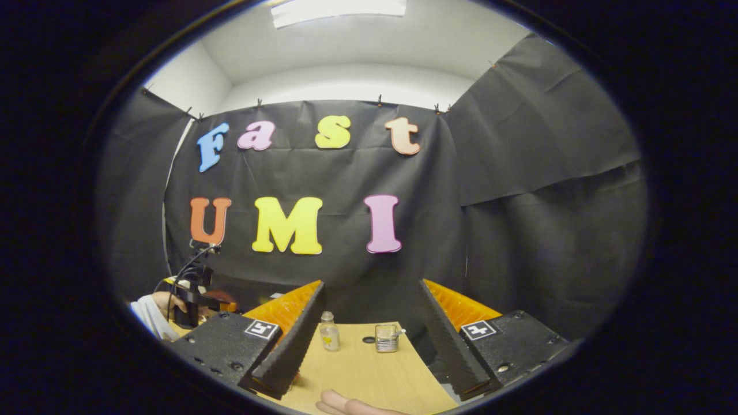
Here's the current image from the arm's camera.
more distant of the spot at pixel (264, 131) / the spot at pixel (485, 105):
The spot at pixel (264, 131)
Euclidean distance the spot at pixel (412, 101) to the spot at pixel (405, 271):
1.262 m
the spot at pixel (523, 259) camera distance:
0.491 m
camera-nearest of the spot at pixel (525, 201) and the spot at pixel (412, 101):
The spot at pixel (525, 201)
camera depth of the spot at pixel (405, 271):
0.864 m
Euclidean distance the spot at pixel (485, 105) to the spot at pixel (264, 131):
1.232 m
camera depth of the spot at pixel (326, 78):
1.060 m
